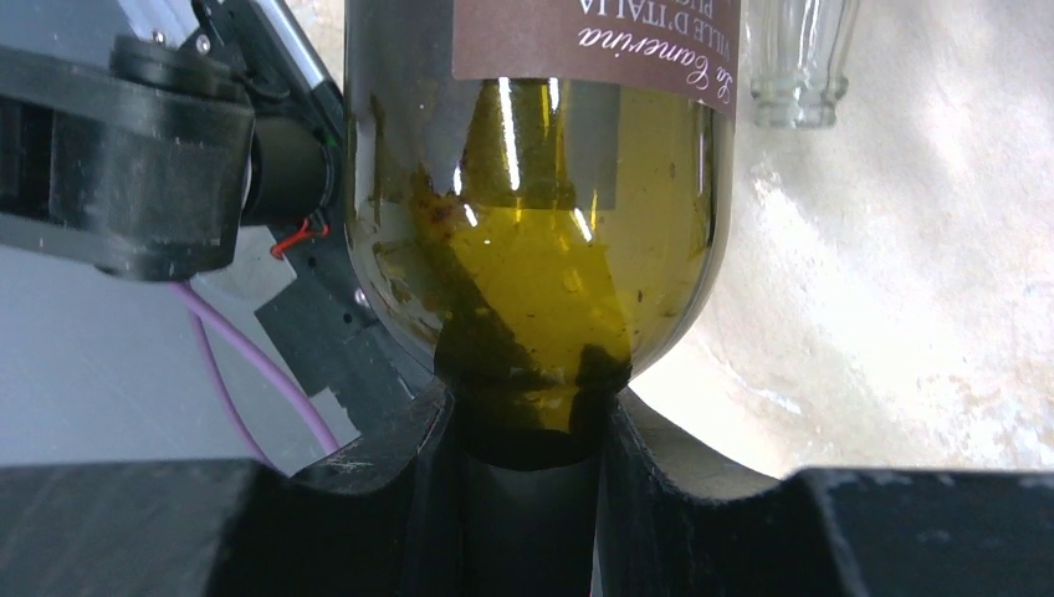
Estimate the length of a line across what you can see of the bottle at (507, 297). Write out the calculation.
Actual size ≈ 6.5 cm
Edges: (367, 297), (705, 297)
Size in pixels = 705 - 367 = 338 px
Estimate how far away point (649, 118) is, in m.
0.084
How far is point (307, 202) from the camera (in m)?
0.293
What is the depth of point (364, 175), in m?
0.095
